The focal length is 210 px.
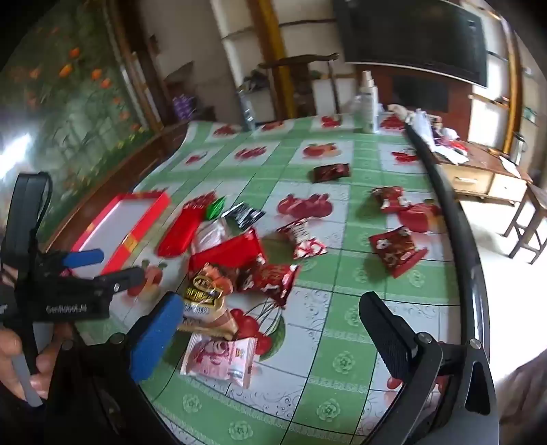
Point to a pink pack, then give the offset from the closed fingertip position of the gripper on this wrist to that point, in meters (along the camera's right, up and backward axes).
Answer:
(222, 356), offset (-0.046, -0.079, -0.038)

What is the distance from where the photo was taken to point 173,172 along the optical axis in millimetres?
568

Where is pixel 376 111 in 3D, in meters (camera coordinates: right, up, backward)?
(0.275, 0.313, -0.434)

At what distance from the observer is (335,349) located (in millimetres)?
169

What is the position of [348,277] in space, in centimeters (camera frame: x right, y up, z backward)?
(8.6, -5.1, -22.0)

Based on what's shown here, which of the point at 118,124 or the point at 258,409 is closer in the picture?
the point at 258,409

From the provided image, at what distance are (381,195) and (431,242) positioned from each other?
0.104 meters

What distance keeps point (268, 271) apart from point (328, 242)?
0.302 ft

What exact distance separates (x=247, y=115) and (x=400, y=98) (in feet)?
4.346

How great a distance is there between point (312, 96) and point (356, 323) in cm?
117.4

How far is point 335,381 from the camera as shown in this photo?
0.483ft

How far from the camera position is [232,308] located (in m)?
0.226

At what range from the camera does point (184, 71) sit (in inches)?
51.74

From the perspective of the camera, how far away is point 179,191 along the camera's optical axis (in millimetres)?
460

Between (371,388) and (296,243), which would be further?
(296,243)

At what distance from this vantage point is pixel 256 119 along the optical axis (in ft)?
5.087

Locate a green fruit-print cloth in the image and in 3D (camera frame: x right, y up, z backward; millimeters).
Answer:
[342, 359], at (66, -117, -161)

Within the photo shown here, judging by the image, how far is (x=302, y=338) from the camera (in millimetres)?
186

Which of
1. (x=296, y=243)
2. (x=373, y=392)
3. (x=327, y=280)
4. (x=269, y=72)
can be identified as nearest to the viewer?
(x=373, y=392)
